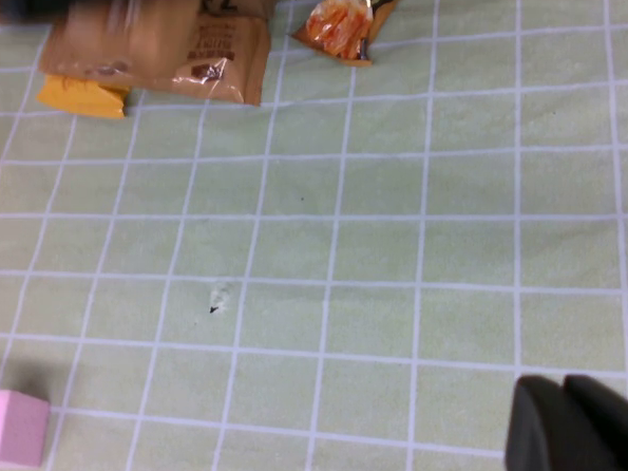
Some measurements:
Question: Which is nearest the camera out of the spot at pixel x=29, y=54 and the spot at pixel x=197, y=296?
Answer: spot at pixel x=197, y=296

Question: Which is nearest the camera out of the spot at pixel x=46, y=192 and the spot at pixel x=111, y=353?
Answer: spot at pixel x=111, y=353

Question: What's the depth of the spot at pixel x=145, y=64 in this frame? Report lengths in mm. Roughly is fine.
Answer: 407

